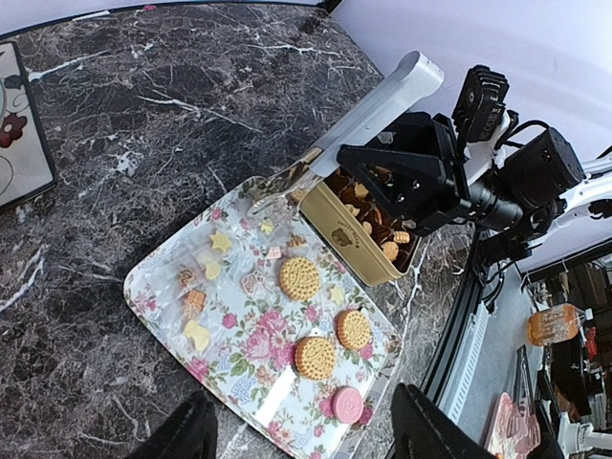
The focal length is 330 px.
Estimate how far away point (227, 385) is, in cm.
27.2
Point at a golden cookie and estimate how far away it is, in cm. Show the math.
Location: (300, 277)
Edge pixels: (299, 257), (299, 299)
Apparent span = 299 − 257 = 42 px
True span ≈ 4.7 cm
Distance from the camera = focal length × true span / apparent span = 330 × 4.7 / 42 = 36.9 cm
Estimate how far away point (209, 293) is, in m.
0.296
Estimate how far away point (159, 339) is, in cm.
24.1
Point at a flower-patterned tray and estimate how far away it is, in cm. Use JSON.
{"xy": [255, 325], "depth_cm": 31.2}
